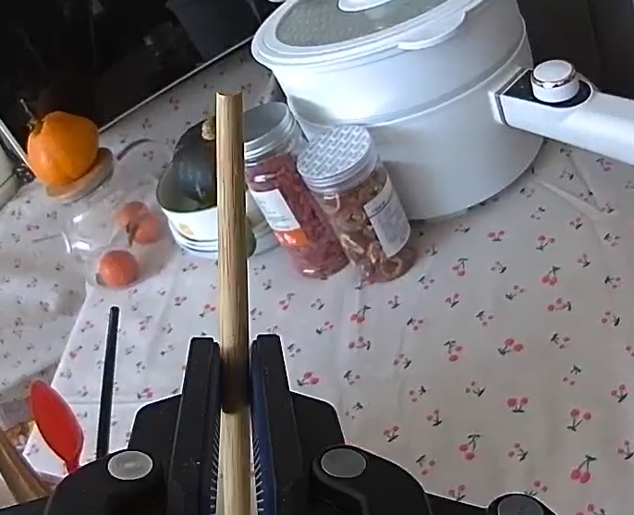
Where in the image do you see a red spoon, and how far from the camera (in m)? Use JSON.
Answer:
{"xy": [55, 423], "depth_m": 0.251}

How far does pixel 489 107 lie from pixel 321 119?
5.10 inches

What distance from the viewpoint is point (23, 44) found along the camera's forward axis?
1.797 feet

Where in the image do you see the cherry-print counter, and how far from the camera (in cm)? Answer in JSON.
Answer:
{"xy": [556, 390], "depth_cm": 33.1}

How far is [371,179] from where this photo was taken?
1.334 feet

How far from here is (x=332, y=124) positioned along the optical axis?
427mm

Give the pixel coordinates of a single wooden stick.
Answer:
(228, 260)

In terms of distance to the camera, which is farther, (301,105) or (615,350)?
(301,105)

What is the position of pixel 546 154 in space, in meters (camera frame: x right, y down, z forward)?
(0.209, -0.088, 0.479)

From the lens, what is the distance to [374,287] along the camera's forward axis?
46.0 cm

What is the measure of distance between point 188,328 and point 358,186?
0.214 meters

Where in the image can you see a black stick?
(106, 380)

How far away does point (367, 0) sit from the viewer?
0.417m

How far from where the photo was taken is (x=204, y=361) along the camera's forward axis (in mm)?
108

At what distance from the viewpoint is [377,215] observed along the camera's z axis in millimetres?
414

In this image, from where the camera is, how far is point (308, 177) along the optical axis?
0.397 metres

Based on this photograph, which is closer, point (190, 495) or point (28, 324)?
point (190, 495)

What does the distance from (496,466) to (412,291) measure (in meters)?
0.163

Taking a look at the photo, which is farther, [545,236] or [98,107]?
[98,107]

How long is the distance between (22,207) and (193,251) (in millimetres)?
312

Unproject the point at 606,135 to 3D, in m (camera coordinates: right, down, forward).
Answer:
(0.189, -0.073, 0.328)
